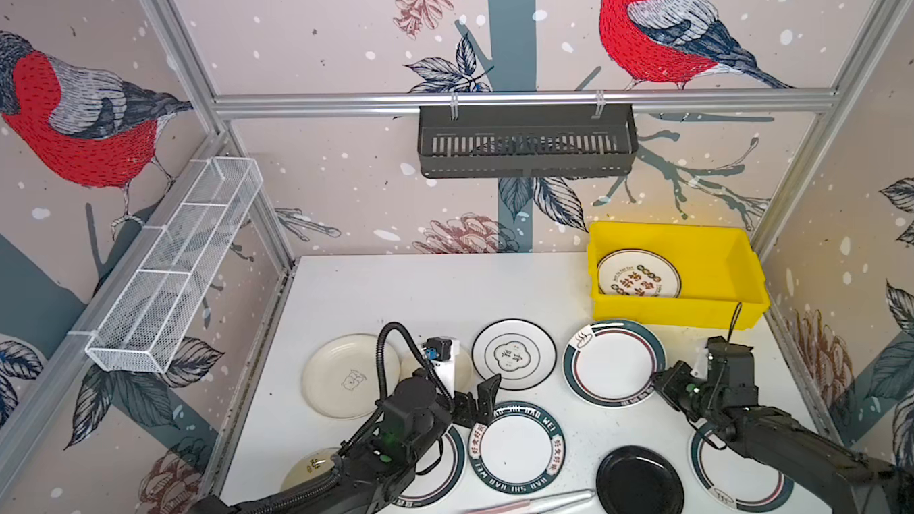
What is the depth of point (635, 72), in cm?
95.7
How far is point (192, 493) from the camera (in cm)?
90.5
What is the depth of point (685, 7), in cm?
87.1
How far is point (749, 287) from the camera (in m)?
1.099
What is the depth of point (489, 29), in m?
0.900
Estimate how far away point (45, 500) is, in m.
0.622
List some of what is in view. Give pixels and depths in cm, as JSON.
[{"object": "white wire mesh basket", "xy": [177, 255], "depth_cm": 82.2}, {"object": "aluminium frame top bar", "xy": [414, 108], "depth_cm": 94.4}, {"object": "black hanging wire basket", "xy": [455, 147], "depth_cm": 96.7}]
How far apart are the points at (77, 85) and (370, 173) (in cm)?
52.3
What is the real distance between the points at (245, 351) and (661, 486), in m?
0.926
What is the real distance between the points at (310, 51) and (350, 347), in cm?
57.8
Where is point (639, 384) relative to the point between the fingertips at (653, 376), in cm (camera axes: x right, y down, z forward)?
-2.2, 1.9, 1.3
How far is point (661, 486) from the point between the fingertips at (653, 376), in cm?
19.6
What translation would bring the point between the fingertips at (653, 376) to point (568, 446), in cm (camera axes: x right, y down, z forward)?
-16.6, 12.7, -2.7
